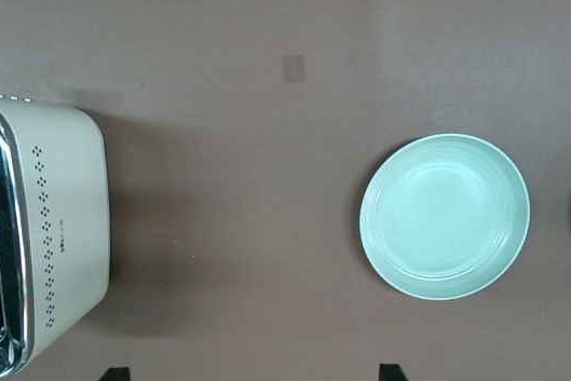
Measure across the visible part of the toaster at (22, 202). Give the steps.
Real size ≈ 23.5 cm
Edges: (22, 100), (22, 367)
Apparent size = 367 − 100 = 267 px
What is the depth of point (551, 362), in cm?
54.2
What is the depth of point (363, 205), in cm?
48.6
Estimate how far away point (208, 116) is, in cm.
48.9
